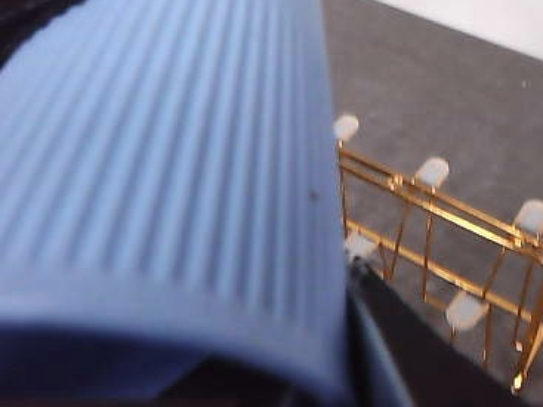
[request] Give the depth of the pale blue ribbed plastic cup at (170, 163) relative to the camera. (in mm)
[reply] 102 mm.
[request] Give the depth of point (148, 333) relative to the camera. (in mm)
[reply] 83 mm.
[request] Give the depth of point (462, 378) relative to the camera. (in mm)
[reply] 88 mm.
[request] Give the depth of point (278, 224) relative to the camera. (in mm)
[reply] 103 mm.
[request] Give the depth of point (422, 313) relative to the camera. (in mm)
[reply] 571 mm.
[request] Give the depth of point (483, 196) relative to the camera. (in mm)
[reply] 645 mm.
